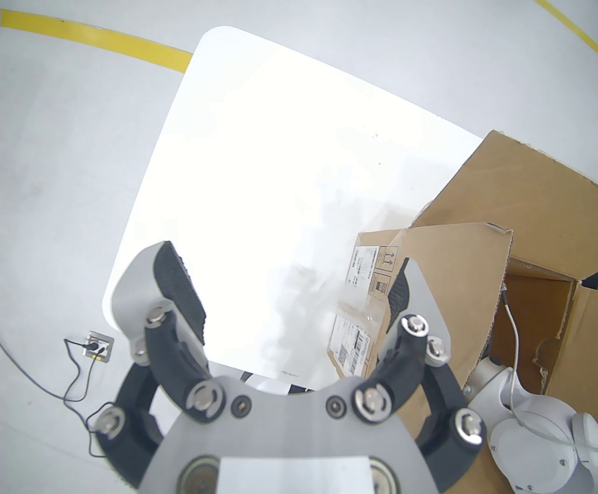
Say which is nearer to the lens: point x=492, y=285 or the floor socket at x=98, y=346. point x=492, y=285
